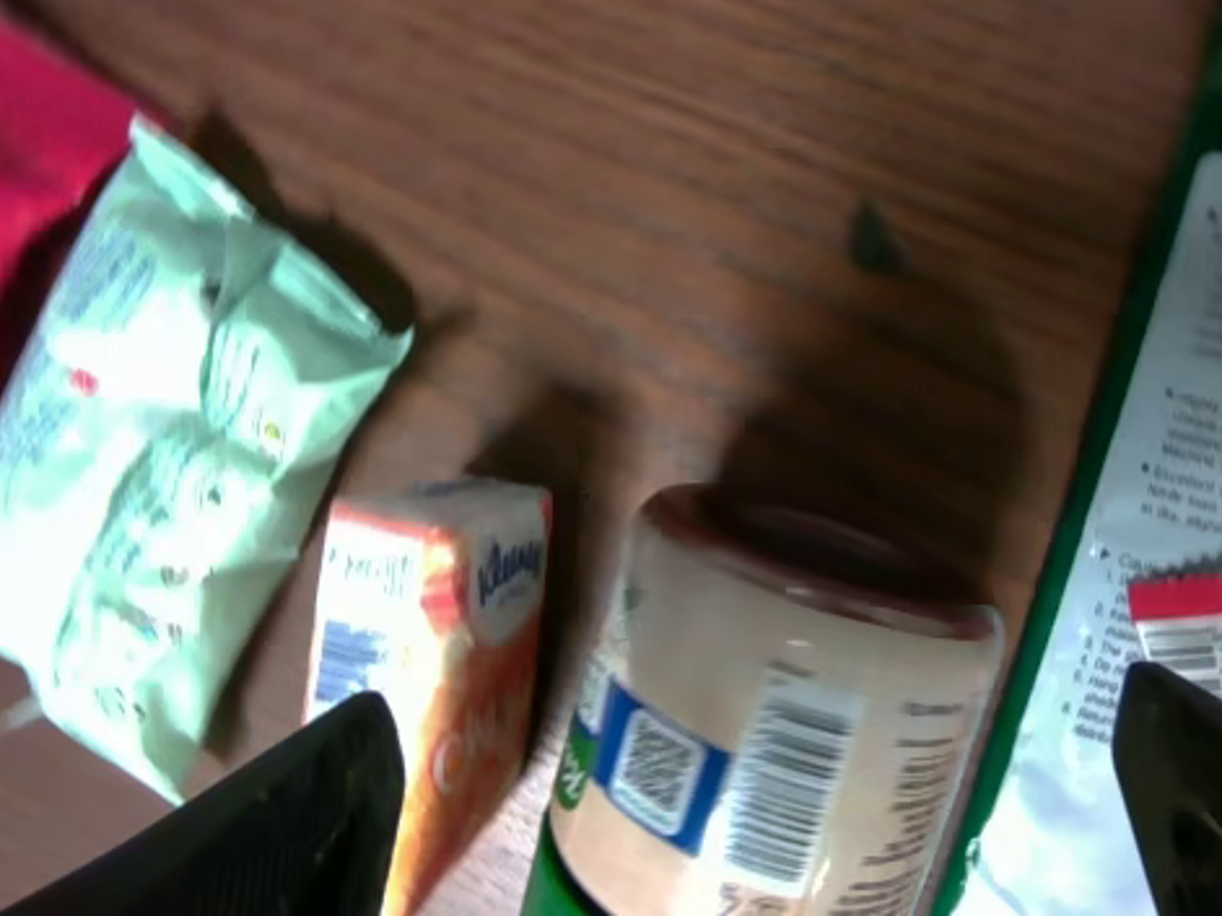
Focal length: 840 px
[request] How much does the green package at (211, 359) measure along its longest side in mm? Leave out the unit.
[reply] 117
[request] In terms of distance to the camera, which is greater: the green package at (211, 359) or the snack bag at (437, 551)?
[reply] green package
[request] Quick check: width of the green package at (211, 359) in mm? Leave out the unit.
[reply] 67
